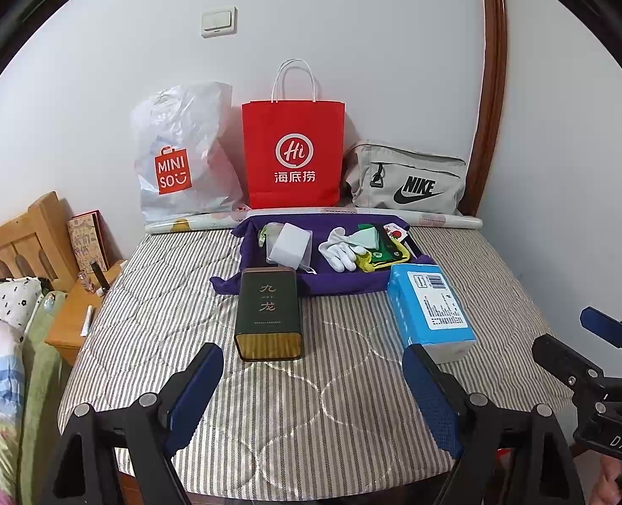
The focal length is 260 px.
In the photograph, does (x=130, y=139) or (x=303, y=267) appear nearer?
(x=303, y=267)

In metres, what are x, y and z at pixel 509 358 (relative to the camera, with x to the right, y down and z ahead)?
(0.328, 0.165, 0.306)

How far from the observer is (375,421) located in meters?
0.248

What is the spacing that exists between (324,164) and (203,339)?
460 millimetres

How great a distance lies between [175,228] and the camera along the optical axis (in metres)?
0.543

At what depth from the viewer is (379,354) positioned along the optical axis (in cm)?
32.5

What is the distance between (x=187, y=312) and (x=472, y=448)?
41.2 centimetres

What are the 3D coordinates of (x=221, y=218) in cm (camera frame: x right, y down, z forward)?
(-19.9, -8.0, 55.3)

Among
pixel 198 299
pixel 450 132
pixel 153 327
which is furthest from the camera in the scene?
pixel 450 132

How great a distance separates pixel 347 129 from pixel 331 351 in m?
0.583

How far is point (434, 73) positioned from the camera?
0.562 metres

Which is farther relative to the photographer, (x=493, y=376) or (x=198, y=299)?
(x=198, y=299)

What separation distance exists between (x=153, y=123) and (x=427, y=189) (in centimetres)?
67.6

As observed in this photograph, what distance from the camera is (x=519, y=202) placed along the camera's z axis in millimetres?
572

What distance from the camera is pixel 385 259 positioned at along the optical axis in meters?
0.456

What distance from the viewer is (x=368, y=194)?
62.2 cm

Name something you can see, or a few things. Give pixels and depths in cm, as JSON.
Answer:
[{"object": "red paper bag", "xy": [292, 153], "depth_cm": 56.5}, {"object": "grey Nike bag", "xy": [406, 183], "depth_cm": 60.0}, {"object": "white pouch", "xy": [291, 246], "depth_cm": 42.3}, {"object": "dark green tin", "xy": [268, 313], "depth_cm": 30.1}, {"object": "white Miniso plastic bag", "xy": [182, 153], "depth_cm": 47.4}, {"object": "rolled sheet", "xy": [444, 220], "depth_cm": 61.4}]

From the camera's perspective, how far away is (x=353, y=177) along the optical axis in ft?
2.089
